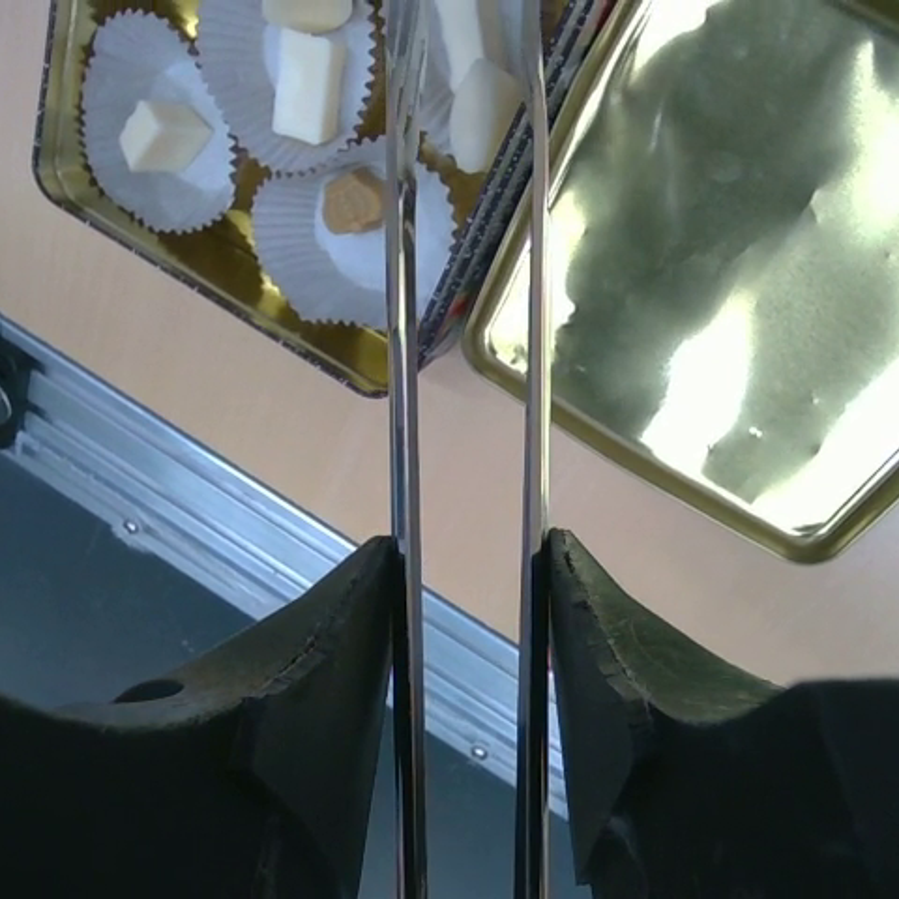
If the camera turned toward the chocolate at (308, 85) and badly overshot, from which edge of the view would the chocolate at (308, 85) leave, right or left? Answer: right
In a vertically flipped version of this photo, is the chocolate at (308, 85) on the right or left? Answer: left
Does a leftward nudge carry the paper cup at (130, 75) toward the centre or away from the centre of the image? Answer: away from the centre
